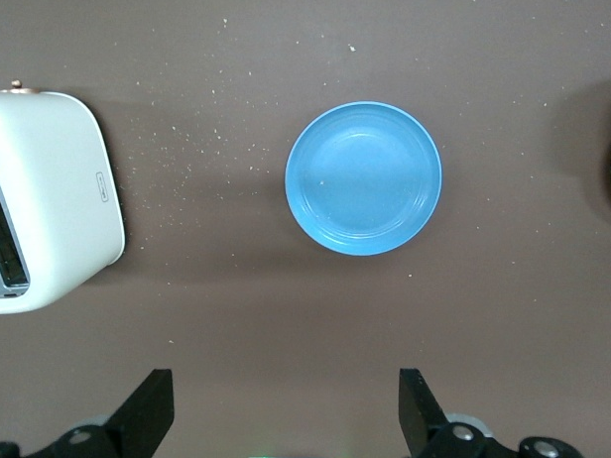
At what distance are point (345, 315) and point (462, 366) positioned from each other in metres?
0.207

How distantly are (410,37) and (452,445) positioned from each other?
466 millimetres

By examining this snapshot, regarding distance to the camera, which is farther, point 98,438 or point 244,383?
point 244,383

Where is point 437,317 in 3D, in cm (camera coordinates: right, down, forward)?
(19.9, 13.3, 57.1)

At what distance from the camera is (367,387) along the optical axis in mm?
614

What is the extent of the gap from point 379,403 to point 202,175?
0.455 metres

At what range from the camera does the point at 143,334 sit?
59.9 centimetres

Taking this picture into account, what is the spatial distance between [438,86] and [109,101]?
41.5 centimetres

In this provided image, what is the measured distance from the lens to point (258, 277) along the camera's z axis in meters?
0.561

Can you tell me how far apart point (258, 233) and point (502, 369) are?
0.437 m

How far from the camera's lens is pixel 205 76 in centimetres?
47.9

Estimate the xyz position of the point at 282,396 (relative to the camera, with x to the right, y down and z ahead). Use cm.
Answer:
(-3.8, 27.4, 62.6)

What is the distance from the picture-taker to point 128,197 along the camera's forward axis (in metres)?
0.530

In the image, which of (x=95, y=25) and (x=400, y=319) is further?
(x=400, y=319)

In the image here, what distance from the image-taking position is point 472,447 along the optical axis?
3.81 inches

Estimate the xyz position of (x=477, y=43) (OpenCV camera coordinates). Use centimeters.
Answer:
(20.6, -22.3, 45.5)

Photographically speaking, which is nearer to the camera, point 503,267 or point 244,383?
point 503,267

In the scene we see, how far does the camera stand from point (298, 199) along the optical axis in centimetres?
50.8

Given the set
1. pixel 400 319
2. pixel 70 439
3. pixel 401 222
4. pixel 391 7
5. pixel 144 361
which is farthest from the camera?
pixel 144 361

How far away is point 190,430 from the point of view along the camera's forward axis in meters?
0.656

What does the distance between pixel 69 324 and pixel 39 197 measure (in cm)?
30.2

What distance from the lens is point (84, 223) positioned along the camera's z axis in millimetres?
443

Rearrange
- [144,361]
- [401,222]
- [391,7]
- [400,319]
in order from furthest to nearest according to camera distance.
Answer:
1. [144,361]
2. [400,319]
3. [401,222]
4. [391,7]
